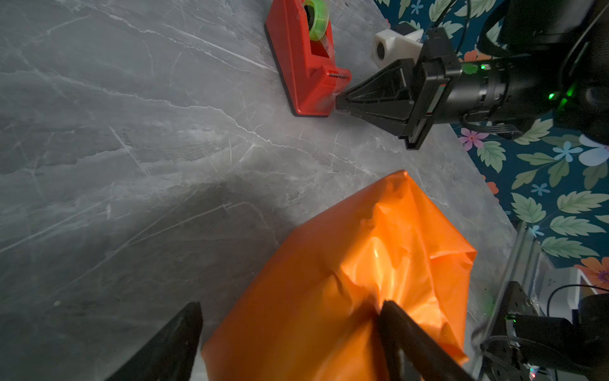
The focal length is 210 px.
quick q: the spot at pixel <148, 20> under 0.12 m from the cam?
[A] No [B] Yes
[A] No
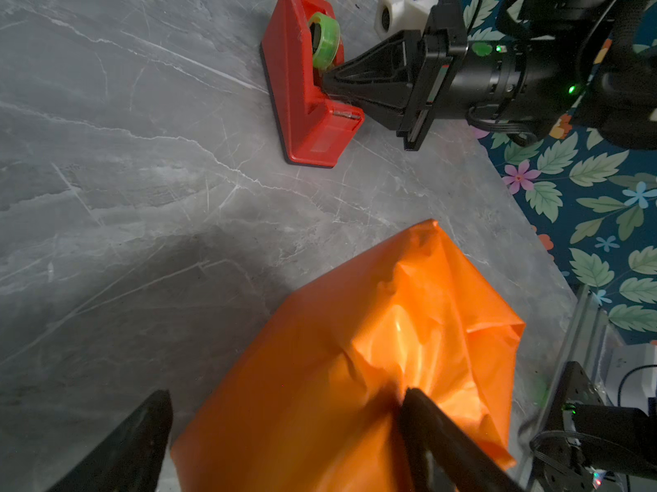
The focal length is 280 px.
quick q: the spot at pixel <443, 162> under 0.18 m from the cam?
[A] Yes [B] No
[B] No
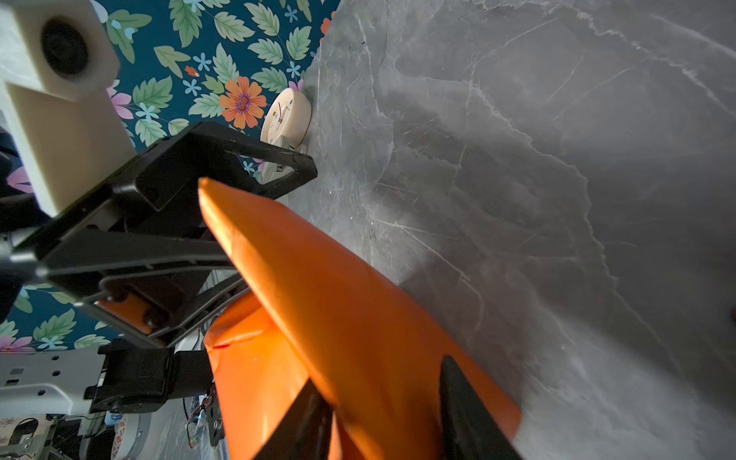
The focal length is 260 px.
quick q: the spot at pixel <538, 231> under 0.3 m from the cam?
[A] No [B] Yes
[B] Yes
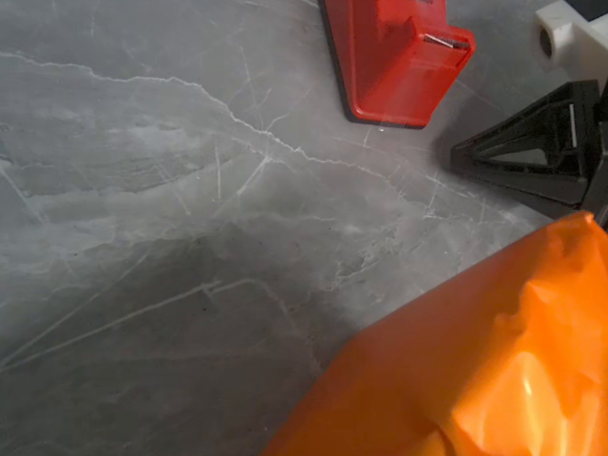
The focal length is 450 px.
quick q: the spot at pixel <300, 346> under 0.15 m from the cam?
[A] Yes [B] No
[B] No
